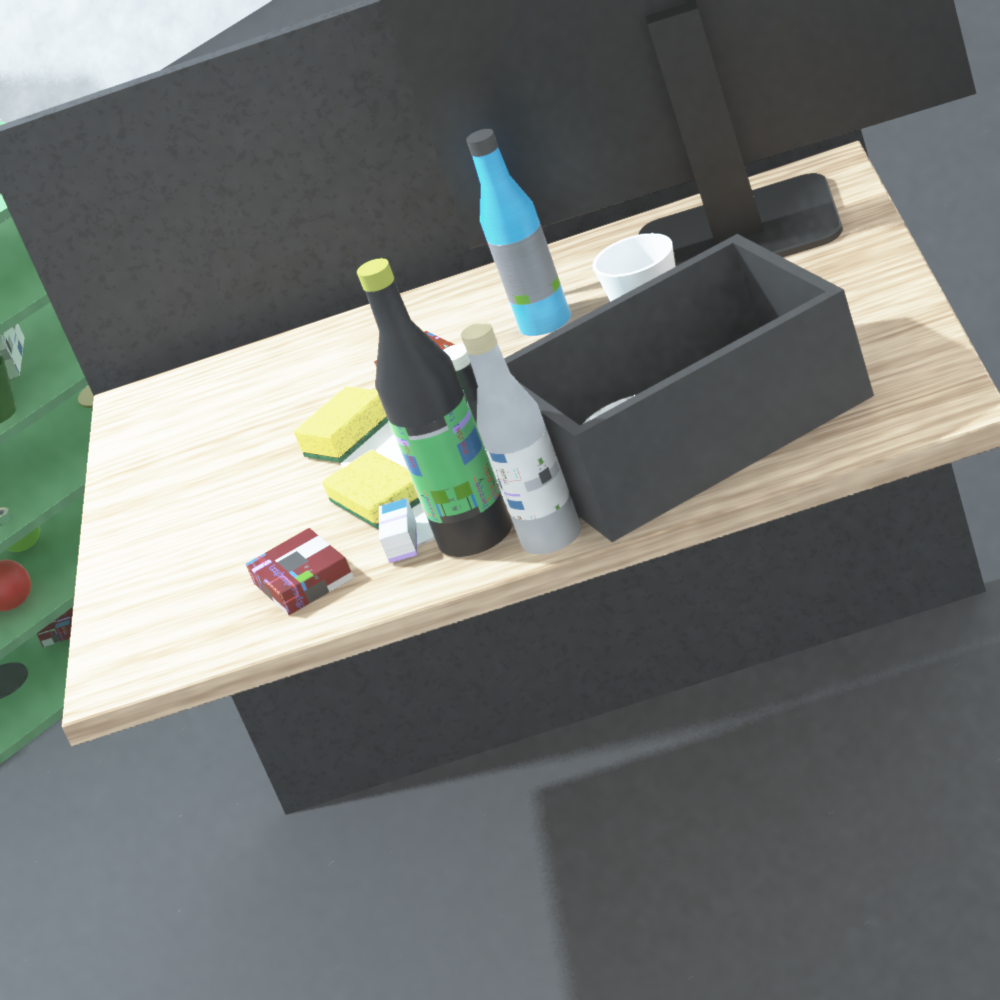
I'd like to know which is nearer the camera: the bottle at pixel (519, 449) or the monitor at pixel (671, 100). bottle
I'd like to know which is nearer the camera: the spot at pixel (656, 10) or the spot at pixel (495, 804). spot at pixel (656, 10)
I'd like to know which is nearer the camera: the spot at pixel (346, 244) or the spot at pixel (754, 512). spot at pixel (754, 512)
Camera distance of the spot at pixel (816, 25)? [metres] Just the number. 2.79
